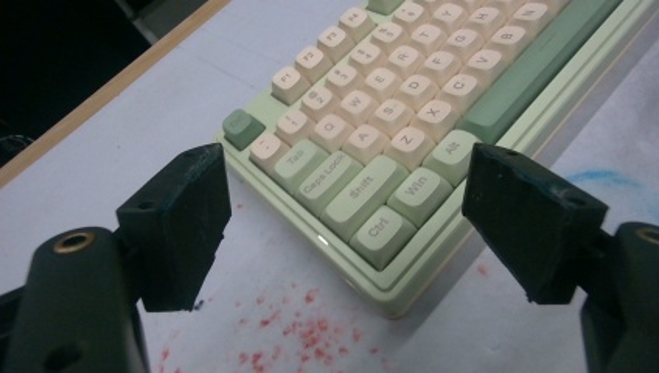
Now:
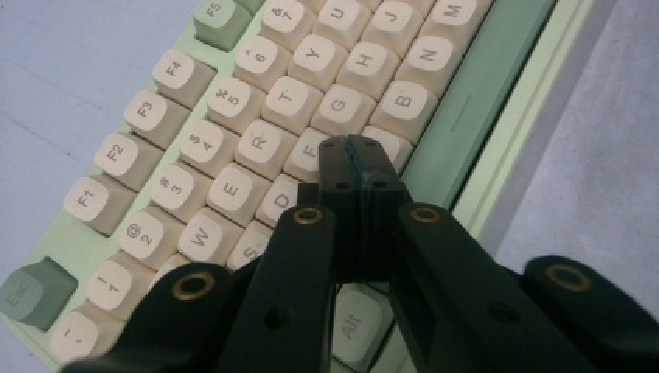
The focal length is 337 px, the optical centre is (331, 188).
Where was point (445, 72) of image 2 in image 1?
[541, 21]
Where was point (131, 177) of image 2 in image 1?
[313, 73]
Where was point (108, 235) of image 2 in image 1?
[289, 105]
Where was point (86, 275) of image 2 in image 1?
[272, 124]
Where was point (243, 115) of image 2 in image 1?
[394, 42]
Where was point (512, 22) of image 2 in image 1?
out of view
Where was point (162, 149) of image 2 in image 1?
[333, 64]
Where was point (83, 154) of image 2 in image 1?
[262, 86]
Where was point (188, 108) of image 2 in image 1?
[356, 41]
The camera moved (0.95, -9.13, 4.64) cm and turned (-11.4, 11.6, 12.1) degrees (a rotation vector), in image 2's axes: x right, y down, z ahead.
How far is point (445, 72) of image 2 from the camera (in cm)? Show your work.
Match in image 1: (541, 21)
Lens distortion: small
Corrected for the turn = (541, 21) rotated by (11.4, -11.6, -12.1) degrees = (431, -88)
Disparity in y = -88 − 72 = -160 px
Pixels from centre = -88 − 188 = -276 px
Depth = (focal length × move down − pixels from centre × move ahead) / disparity = (337 × (-9.13) − (-276) × 4.64) / (-160) = (-3076.81 − (-1280.64)) / (-160) = -1796.17 / (-160) = 11.2 cm
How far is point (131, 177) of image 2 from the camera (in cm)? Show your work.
Match in image 1: (313, 73)
Lens distortion: small
Corrected for the turn = (313, 73) rotated by (11.4, -11.6, -12.1) degrees = (203, 0)
Disparity in y = 0 − 177 = -177 px
Pixels from centre = 0 − 188 = -188 px
Depth = (focal length × move down − pixels from centre × move ahead) / disparity = (337 × (-9.13) − (-188) × 4.64) / (-177) = (-3076.81 − (-872.32)) / (-177) = -2204.49 / (-177) = 12.5 cm
